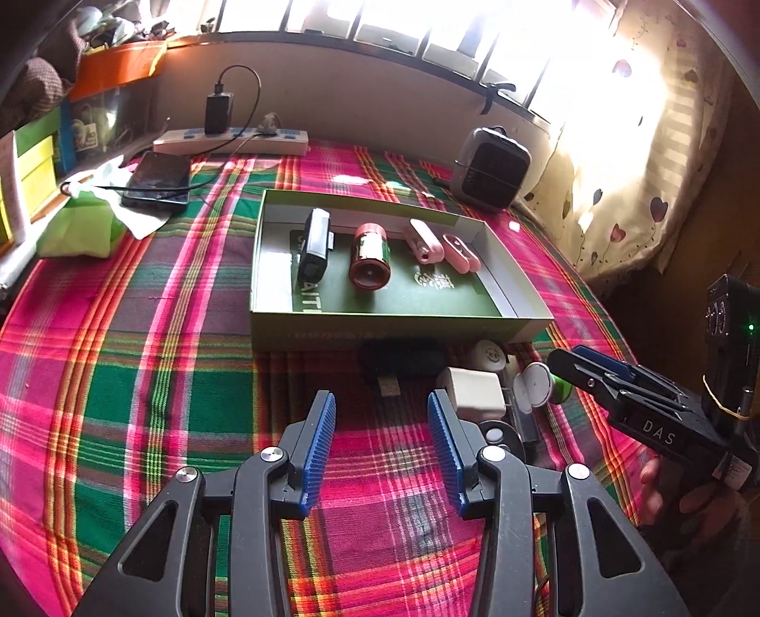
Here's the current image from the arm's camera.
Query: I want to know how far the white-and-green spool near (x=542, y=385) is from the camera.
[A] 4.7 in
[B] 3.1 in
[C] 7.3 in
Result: C
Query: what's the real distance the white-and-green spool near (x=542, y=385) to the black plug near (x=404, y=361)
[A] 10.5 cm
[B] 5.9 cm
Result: A
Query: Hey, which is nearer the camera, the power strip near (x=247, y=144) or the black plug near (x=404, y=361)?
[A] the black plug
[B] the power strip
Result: A
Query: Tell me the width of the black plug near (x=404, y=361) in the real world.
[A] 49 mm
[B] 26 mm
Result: B
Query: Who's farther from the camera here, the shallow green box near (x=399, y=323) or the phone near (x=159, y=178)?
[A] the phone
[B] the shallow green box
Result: A
